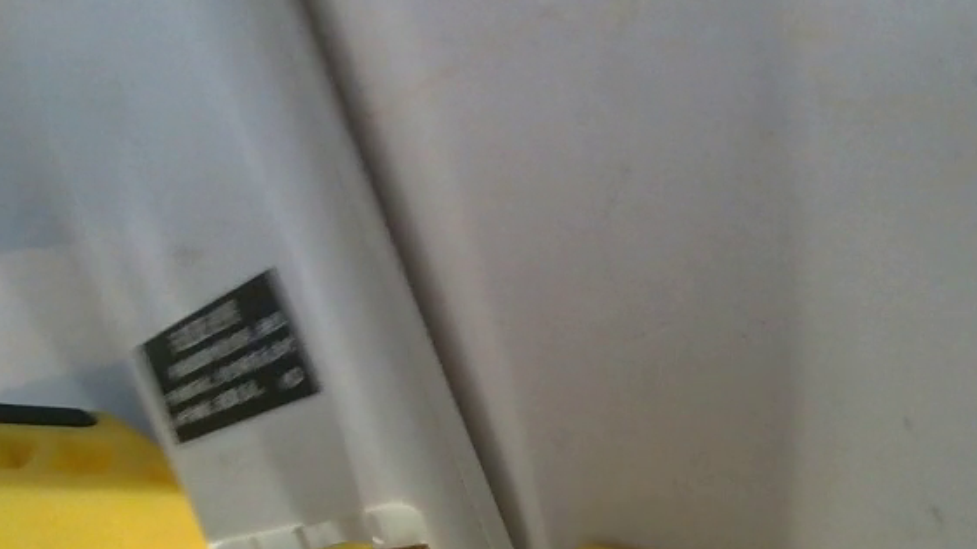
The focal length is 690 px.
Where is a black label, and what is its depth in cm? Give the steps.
Position in the image: (229, 365)
Opposite edges: (207, 306), (248, 416)
Size in the image = sqrt((248 - 207)^2 + (416 - 306)^2) = 117 px
Actual size: about 1.7 cm
Depth = focal length * actual size / size in the image = 690 * 1.7 / 117 = 10.0 cm
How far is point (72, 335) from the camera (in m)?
0.163
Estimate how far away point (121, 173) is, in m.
0.103
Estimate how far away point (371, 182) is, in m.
0.099
